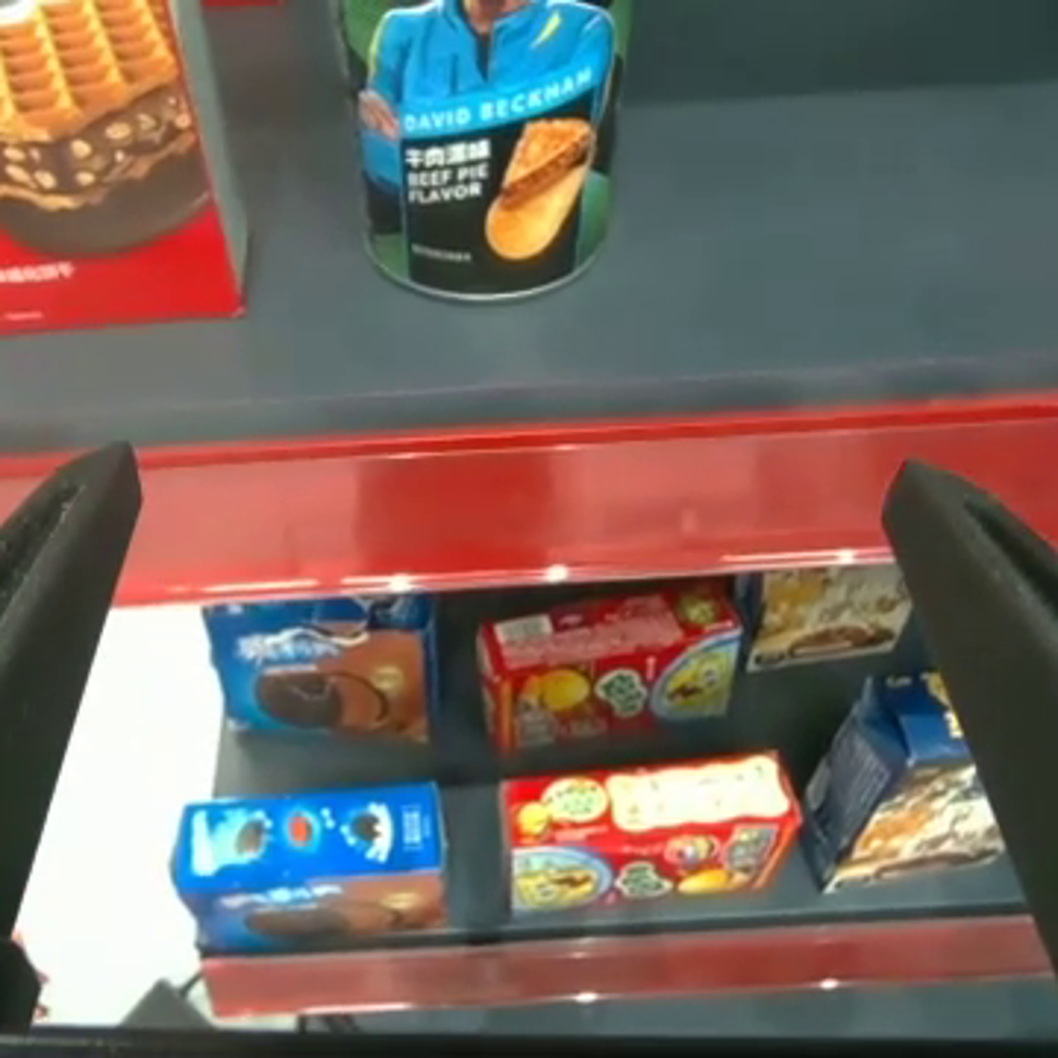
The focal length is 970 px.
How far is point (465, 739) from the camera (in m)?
0.58
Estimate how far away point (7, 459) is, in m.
0.23
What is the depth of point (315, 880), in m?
0.47
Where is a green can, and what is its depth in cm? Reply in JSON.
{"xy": [483, 74], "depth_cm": 20.4}
